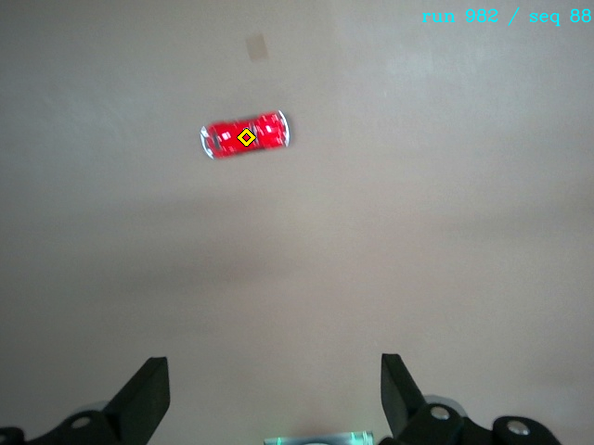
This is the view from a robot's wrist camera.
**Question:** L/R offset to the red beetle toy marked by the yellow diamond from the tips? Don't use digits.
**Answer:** six centimetres to the left

